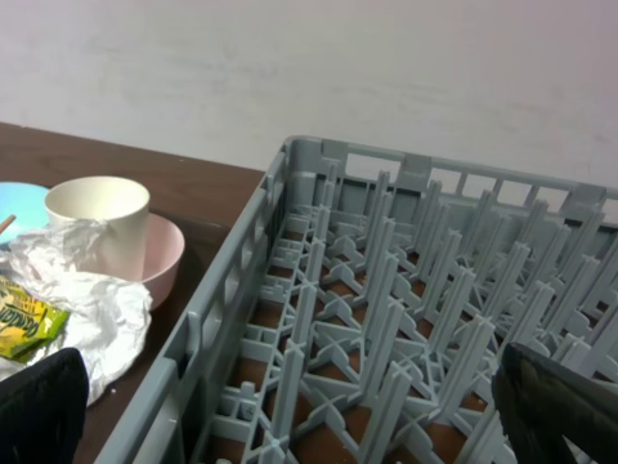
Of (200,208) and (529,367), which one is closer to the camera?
(529,367)

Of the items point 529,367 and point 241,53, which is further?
point 241,53

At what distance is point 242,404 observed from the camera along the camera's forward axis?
0.26m

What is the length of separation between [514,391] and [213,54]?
0.57 metres

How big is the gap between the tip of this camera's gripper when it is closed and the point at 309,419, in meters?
0.19

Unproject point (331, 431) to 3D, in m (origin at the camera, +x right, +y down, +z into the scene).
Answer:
(0.014, 0.129, 0.271)

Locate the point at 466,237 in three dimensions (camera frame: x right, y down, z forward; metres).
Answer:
(0.175, 0.006, 0.476)

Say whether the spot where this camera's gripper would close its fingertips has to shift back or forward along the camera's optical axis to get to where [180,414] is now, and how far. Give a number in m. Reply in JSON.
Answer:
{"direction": "forward", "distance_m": 0.106}

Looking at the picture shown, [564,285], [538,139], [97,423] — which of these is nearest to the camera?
[97,423]

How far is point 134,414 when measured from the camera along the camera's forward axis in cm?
16.0

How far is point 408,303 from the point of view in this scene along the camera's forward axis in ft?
1.31

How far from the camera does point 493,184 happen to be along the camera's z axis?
20.46 inches

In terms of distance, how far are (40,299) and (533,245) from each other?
1.525ft

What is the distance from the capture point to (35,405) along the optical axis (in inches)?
2.91

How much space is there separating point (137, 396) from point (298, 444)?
0.13 meters

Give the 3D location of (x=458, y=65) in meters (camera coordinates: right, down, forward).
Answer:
(0.182, -0.203, 0.518)

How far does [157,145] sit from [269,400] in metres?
0.48

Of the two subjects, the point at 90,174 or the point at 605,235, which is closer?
the point at 605,235

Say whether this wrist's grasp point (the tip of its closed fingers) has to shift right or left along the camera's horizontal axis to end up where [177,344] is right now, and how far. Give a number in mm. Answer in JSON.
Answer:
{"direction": "left", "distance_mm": 57}

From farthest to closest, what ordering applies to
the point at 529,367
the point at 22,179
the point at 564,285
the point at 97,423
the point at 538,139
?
1. the point at 538,139
2. the point at 22,179
3. the point at 564,285
4. the point at 97,423
5. the point at 529,367

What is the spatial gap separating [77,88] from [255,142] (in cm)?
28.9

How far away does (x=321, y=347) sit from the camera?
1.059 ft

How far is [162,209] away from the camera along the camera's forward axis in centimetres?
48.6

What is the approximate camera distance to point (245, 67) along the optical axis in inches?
22.03

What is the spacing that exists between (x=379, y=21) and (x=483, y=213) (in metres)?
0.26

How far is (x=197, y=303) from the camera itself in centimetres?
21.6

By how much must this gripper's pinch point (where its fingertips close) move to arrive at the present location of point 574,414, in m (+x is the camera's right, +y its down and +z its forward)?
(0.051, -0.004, -0.021)
